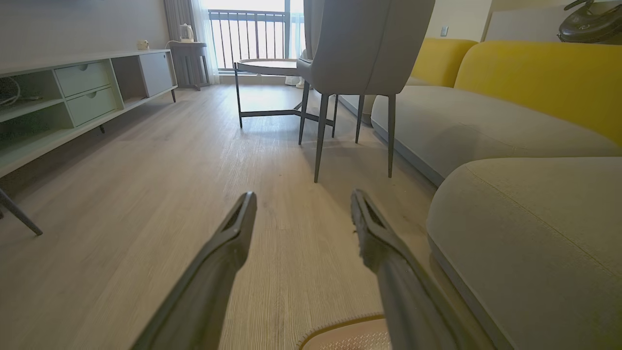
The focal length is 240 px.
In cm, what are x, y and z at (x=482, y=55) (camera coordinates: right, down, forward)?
(119.6, -77.1, 160.1)

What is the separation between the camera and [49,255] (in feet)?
2.402

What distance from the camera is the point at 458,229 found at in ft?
1.903

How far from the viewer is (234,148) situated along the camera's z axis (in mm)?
1507

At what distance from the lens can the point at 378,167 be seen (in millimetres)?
1320

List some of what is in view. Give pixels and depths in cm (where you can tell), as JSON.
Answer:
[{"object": "grey upholstered chair", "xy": [365, 43], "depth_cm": 87.9}, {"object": "laundry basket", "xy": [341, 326]}, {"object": "sofa", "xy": [534, 233], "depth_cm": 41.0}, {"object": "long pale green low cabinet", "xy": [82, 92], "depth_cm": 127.8}]

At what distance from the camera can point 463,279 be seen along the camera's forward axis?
22.04 inches

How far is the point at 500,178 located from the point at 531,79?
1.204 meters

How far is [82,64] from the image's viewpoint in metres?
1.247

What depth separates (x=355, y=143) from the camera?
1628mm

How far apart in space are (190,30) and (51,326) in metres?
3.481

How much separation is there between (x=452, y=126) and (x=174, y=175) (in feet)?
4.350

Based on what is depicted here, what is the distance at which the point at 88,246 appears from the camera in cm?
77.3

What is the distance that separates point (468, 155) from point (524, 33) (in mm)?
1552

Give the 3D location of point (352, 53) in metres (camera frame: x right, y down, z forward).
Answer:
(0.164, -0.433, 0.900)

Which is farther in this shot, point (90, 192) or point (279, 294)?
point (90, 192)

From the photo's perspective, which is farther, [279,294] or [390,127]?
[390,127]

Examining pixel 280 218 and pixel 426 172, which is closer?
pixel 280 218
